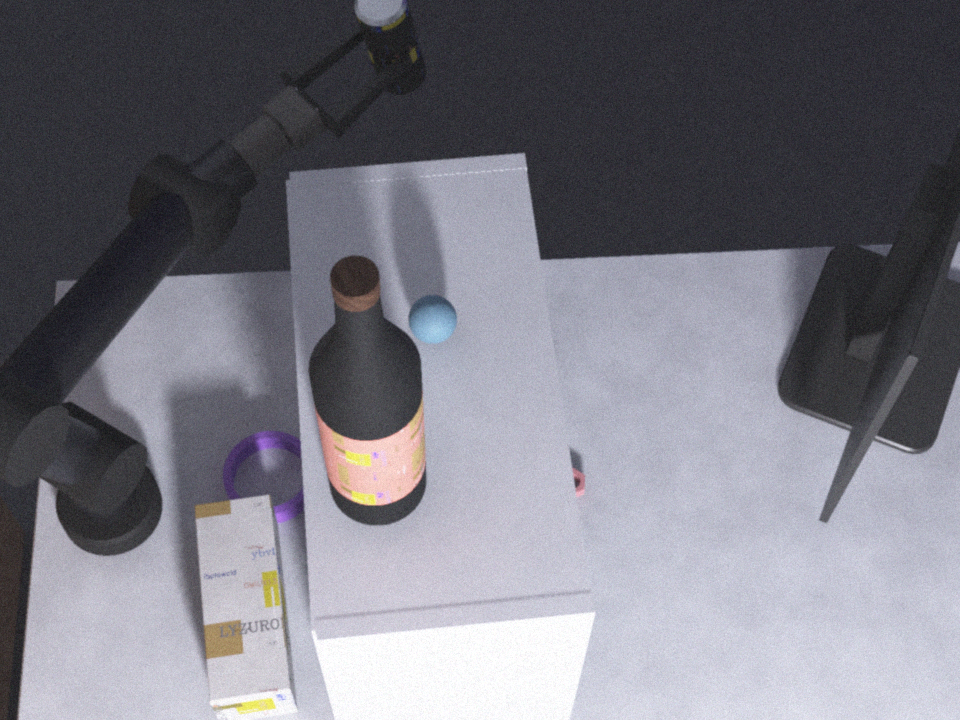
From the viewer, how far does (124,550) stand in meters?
1.459

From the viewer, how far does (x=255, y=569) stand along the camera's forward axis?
1.384m

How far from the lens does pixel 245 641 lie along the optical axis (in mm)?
1350

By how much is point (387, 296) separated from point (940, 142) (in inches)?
65.52

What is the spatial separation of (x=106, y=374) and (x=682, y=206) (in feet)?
4.125

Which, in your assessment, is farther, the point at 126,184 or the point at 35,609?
the point at 126,184

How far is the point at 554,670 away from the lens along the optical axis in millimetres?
1233

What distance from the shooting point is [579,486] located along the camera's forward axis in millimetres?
1494

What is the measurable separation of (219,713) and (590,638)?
1.168 ft

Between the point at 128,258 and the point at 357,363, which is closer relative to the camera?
the point at 357,363

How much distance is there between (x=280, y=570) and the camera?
1.424 meters

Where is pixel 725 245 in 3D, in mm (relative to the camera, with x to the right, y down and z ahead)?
(413, -193, 2506)

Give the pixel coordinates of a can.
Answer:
(391, 40)

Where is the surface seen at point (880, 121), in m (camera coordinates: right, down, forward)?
(0.709, -0.422, 2.637)

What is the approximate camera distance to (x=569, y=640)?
45.95 inches

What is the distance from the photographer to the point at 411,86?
157.6 centimetres

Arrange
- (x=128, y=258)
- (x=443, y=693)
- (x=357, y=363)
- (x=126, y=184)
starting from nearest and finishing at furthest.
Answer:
(x=357, y=363) → (x=443, y=693) → (x=128, y=258) → (x=126, y=184)

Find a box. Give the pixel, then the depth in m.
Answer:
[244,609], 1.365 m

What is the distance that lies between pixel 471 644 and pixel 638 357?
0.517 meters
